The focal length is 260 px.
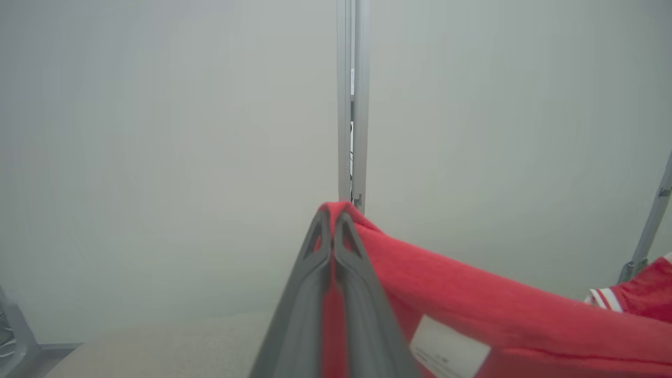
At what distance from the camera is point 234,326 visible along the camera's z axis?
0.443m

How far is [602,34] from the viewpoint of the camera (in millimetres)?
628

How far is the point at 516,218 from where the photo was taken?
771 mm

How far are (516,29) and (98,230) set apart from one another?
3.856 feet

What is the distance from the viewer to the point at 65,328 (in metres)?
0.714

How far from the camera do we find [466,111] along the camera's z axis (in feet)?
2.187

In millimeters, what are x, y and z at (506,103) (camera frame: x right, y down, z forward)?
(451, -258, 667)

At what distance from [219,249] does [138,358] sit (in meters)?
0.338

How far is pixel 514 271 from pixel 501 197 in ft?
0.902

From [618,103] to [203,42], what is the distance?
110.4cm

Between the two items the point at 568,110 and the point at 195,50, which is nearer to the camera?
the point at 195,50

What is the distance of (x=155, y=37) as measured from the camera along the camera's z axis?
0.531m

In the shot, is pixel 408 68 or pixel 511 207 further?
pixel 511 207

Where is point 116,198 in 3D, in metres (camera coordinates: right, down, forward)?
(-0.550, -0.005, 0.623)

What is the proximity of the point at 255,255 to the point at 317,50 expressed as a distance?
545mm

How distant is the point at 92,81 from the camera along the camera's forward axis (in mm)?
538

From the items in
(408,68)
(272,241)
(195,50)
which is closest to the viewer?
(195,50)

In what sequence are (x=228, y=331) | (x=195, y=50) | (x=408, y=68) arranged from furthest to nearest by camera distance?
(x=408, y=68) > (x=195, y=50) > (x=228, y=331)

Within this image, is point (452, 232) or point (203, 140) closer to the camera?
point (203, 140)

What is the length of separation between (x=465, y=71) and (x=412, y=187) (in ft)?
1.048

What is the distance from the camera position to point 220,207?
26.06 inches

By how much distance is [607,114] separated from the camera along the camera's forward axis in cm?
69.3

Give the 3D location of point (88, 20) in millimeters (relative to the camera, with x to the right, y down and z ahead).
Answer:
(-520, -379, 500)
